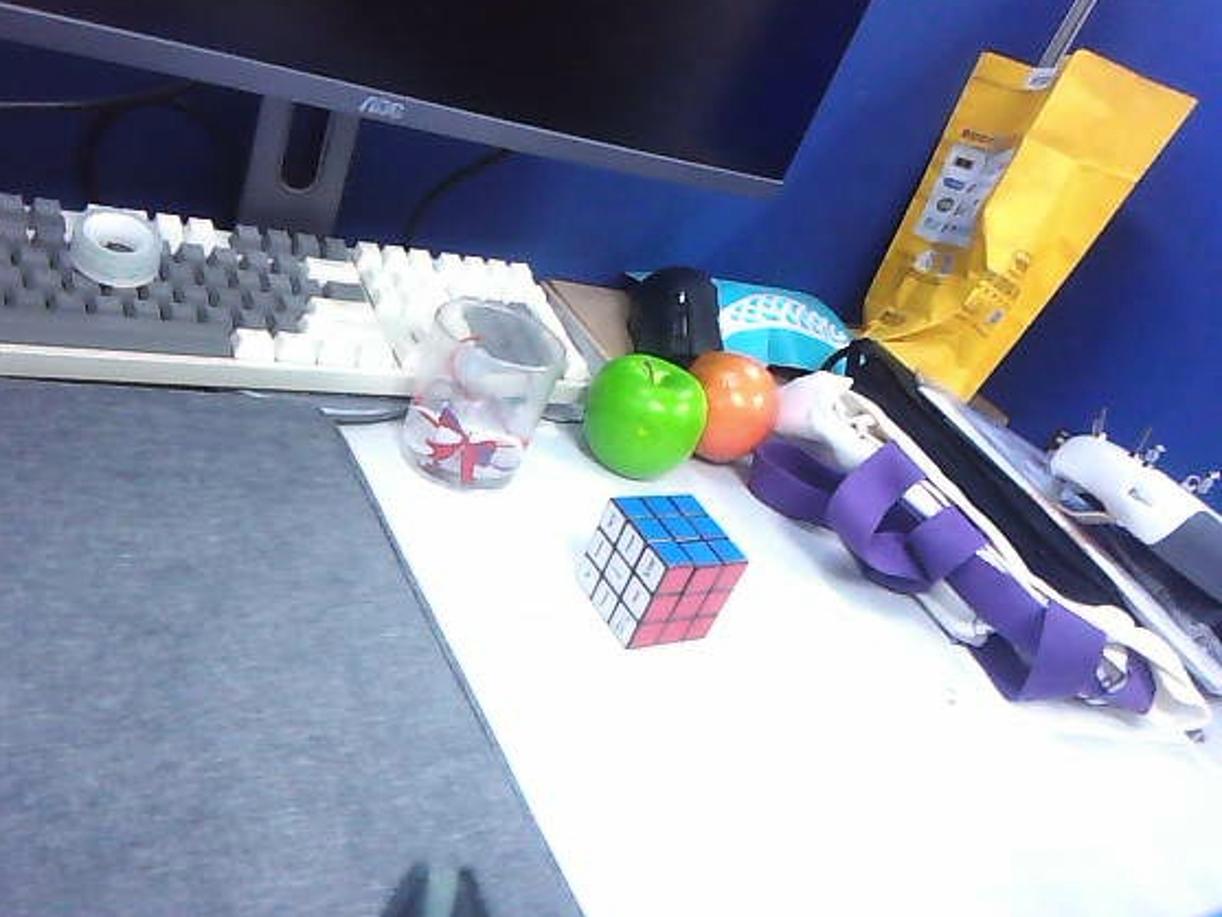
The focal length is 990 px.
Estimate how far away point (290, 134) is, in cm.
62.6
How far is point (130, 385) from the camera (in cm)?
53.0
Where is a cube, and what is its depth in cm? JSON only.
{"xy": [659, 567], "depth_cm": 48.8}
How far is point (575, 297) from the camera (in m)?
0.818
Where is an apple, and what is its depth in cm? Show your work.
Pixel: (643, 424)
Opposite edges: (624, 475), (662, 361)
Apparent size = sqrt((662 - 624)**2 + (475 - 361)**2) = 120 px
True size ~ 7.9 cm
Distance from the camera = focal length * true size / apparent size = 990 * 7.9 / 120 = 65.2 cm
